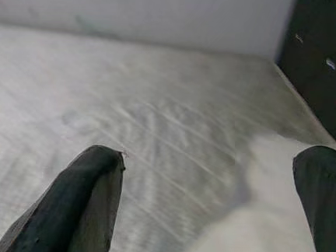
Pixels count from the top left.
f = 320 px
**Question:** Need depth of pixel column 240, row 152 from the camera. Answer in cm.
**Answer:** approx. 76.7cm

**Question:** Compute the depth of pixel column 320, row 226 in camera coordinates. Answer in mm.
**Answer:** approx. 86mm

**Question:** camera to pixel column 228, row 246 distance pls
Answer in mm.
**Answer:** approx. 376mm

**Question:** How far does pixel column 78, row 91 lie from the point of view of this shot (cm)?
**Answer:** approx. 91.7cm

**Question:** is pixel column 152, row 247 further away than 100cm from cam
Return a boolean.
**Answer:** false

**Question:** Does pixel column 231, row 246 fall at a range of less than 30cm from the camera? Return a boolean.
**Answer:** false

